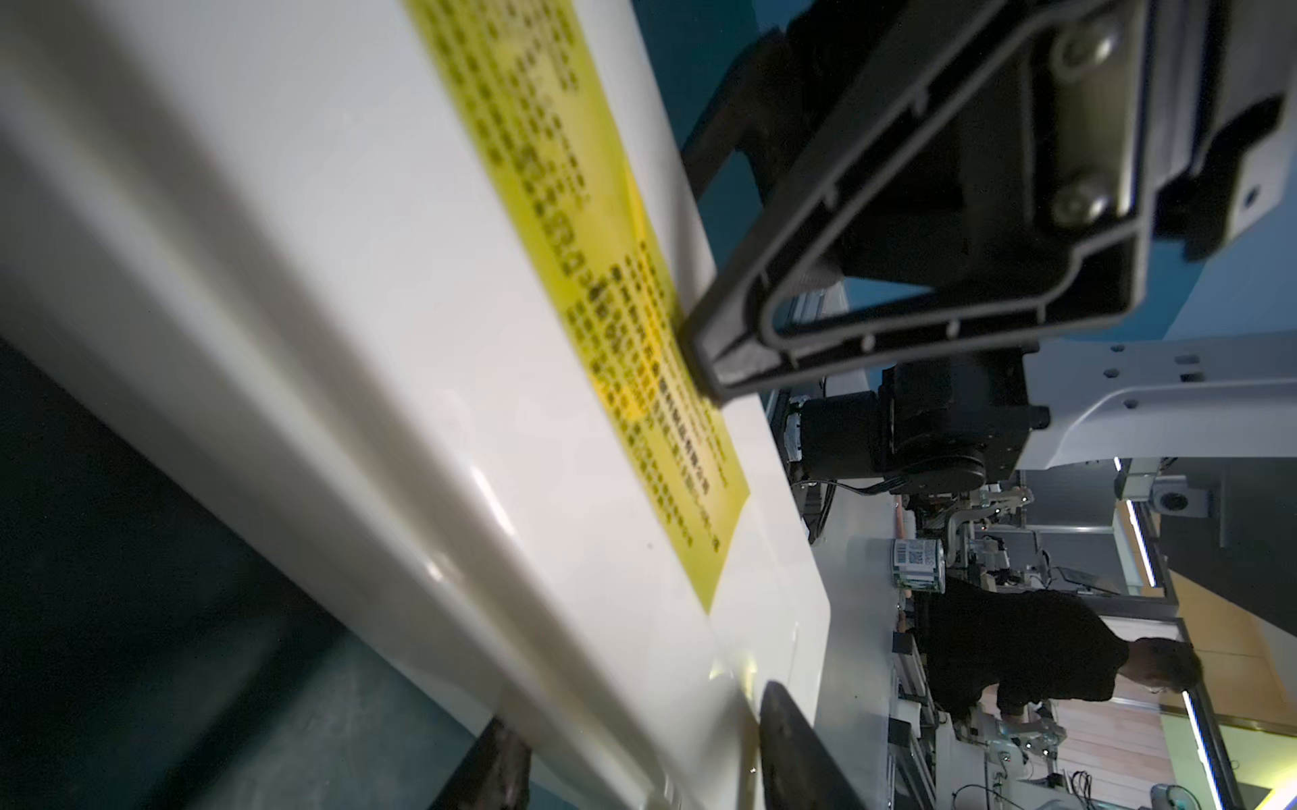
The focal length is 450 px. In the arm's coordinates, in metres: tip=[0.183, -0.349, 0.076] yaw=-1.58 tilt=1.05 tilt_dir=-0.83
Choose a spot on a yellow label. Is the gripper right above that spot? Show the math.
Yellow label: at (511, 55)
Where the gripper would land: (641, 692)
Error right in the picture ≈ -0.054 m
Error up in the picture ≈ 0.086 m
Picture right, in the arm's axes = (cos(yaw), sin(yaw)) = (cos(-1.58), sin(-1.58)) = (-0.009, -1.000)
Picture up, in the arm's axes = (-sin(yaw), cos(yaw)) = (1.000, -0.009)
Move = error right × picture right + error up × picture up = -0.054 × (-0.009, -1.000) + 0.086 × (1.000, -0.009) = (0.086, 0.053) m
Target = tip + move = (0.183, -0.349) + (0.086, 0.053) = (0.269, -0.296) m
Length of the move = √(0.086² + 0.053²) = 0.101 m
Lined up (within 0.02 m)? 0.101 ≥ 0.02, so no
